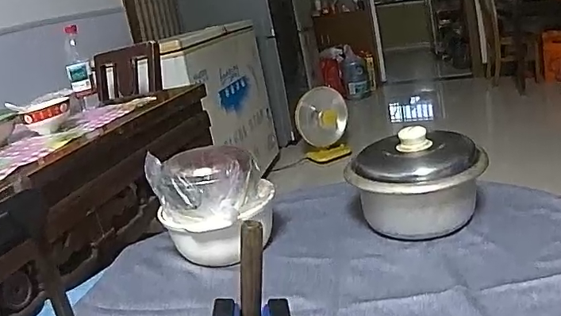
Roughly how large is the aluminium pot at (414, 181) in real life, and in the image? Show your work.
Real size ≈ 16.7 cm
Edge pixels: (398, 132), (449, 234)
Apparent size = sqrt((449 - 398)^2 + (234 - 132)^2) = 114 px
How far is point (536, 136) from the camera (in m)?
2.56
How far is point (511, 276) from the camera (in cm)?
53.5
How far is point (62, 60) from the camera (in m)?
2.17
